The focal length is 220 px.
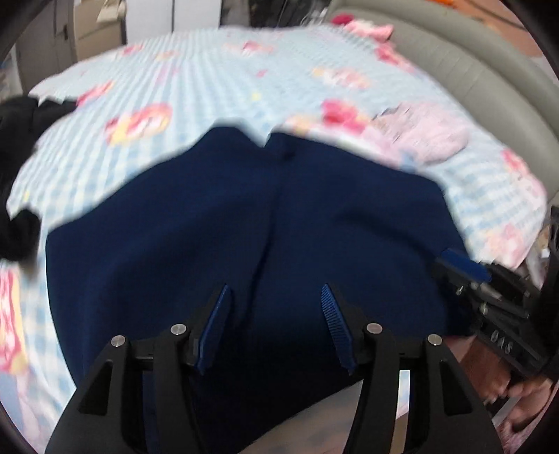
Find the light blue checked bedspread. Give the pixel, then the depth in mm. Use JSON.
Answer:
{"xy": [209, 84], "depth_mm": 319}

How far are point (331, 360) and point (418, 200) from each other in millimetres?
180

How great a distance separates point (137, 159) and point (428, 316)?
30.8cm

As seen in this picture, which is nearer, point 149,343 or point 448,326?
point 149,343

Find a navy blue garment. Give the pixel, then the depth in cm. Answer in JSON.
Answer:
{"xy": [262, 224], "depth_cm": 15.8}

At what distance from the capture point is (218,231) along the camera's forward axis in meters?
0.149

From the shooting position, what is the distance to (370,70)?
452 millimetres

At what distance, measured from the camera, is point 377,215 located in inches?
6.78

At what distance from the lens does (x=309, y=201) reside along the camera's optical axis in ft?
0.580

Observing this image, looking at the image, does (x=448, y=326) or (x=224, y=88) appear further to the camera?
(x=224, y=88)

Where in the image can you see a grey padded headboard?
[471, 63]

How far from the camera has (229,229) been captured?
152 mm

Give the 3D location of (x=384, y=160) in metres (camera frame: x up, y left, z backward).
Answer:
(0.095, -0.145, -0.248)

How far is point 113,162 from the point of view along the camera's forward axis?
0.603 ft

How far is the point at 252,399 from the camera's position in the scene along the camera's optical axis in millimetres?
95

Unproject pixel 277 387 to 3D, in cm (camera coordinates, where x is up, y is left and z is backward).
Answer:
(-8.8, -0.1, -10.0)

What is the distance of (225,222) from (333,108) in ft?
0.934

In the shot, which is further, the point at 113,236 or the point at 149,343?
the point at 113,236

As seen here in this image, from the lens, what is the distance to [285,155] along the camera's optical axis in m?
0.207

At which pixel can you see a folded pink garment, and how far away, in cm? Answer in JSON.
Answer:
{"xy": [429, 133], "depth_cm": 29.0}
